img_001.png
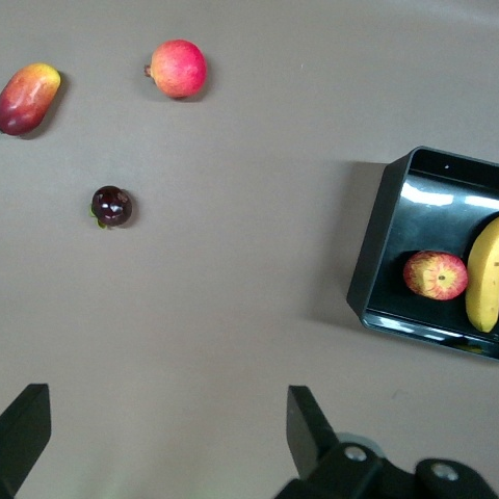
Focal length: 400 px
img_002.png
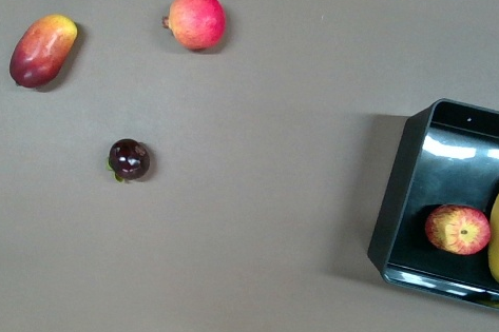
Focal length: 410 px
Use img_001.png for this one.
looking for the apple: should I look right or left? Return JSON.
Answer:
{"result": "right"}
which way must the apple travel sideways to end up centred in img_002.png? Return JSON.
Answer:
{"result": "left"}
